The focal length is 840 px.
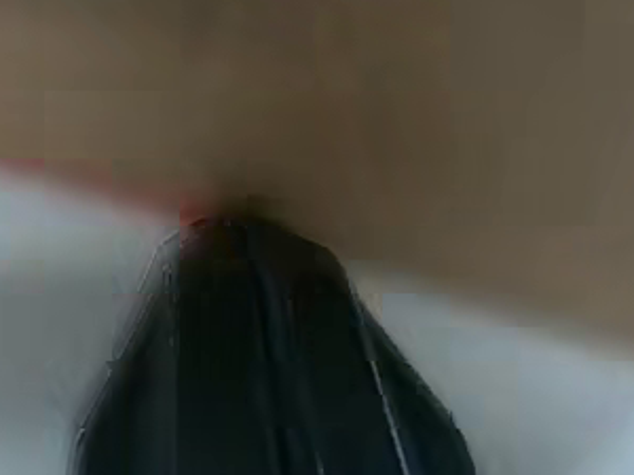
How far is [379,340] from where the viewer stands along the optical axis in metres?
0.072

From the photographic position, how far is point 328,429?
2.47 inches

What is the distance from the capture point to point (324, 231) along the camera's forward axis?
0.093m

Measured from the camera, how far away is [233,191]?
0.291ft

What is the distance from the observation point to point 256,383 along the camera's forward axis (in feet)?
0.213

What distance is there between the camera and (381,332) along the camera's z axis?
7.3 cm

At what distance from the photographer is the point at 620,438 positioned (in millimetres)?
114

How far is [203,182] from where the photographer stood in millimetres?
88

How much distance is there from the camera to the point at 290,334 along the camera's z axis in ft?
0.226
